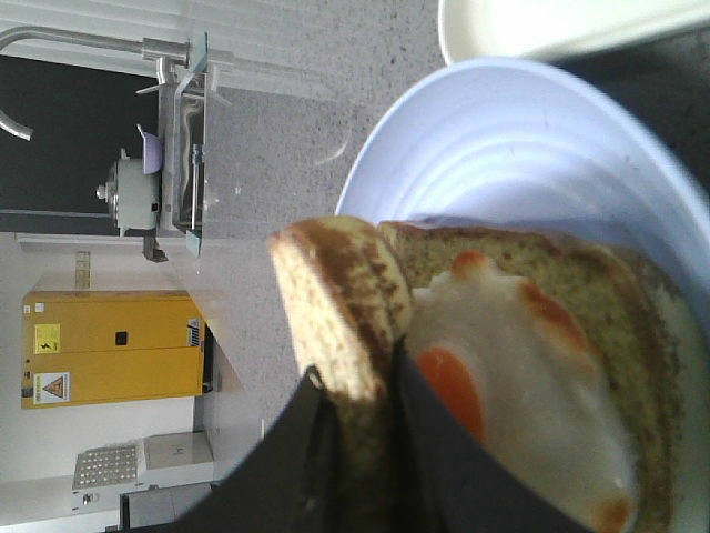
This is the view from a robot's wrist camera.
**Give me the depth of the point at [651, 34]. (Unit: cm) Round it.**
~13 cm

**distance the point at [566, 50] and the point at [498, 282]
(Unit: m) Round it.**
~0.07 m

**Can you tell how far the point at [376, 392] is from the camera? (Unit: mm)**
~92 mm

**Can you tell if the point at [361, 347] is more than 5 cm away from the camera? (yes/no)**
yes

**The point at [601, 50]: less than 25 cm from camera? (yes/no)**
yes

